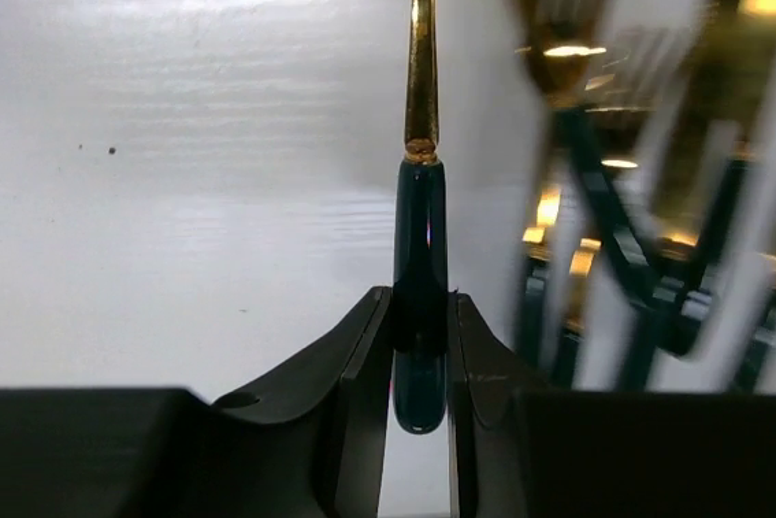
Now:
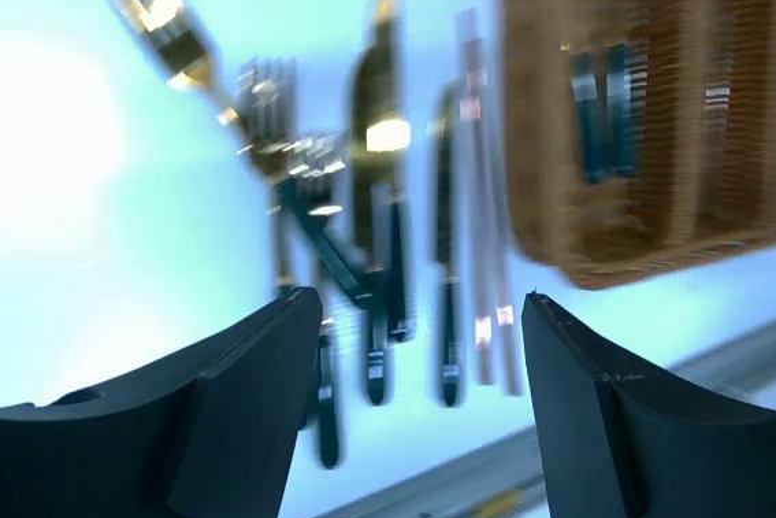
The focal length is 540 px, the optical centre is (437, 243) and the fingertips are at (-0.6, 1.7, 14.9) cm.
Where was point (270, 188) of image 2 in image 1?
[548, 113]
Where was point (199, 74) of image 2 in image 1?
out of view
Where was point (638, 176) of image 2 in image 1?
out of view
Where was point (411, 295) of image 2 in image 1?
[719, 293]
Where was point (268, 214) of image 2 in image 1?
[539, 150]
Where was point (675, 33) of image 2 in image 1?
out of view
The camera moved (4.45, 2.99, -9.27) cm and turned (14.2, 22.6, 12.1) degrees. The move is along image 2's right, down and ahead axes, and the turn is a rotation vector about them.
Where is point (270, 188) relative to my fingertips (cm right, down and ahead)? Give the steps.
Same point in image 1: (548, 113)
Lens distortion: small
With the camera's turn undone = (548, 113) rotated by (-14.2, -22.6, -12.1) degrees = (317, 252)
Shift in y = 252 − 188 = 64 px
Pixels from centre = 252 − 243 = 9 px
Depth = (focal length × move down − pixels from centre × move ahead) / shift = (540 × 2.99 − 9 × (-9.27)) / 64 = (1614.6 − (-83.43)) / 64 = 1698.03 / 64 = 26.5 cm
Right of the camera = (x − centre x) × depth / focal length = (270 − 437) × 26.5 / 540 = -8.2 cm
Down from the camera = (y − centre y) × depth / focal length = (188 − 243) × 26.5 / 540 = -2.7 cm
Offset = (right, down, depth) − fingertips = (-8.2, -2.7, 26.5) − (-0.6, 1.7, 14.9) = (-7.6, -4.4, 11.6) cm
Would closing now pinch that exact spot? no
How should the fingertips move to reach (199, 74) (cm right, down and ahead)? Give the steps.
Same point in image 1: out of view, so can't triangulate
Estimated depth ≈ 24.0 cm
Right of the camera ≈ -10.7 cm
Down from the camera ≈ -7.6 cm
Offset = (right, down, depth) − fingertips = (-10.7, -7.6, 24.0) − (-0.6, 1.7, 14.9) = (-10.1, -9.3, 9.1) cm
Would closing now pinch that exact spot? no
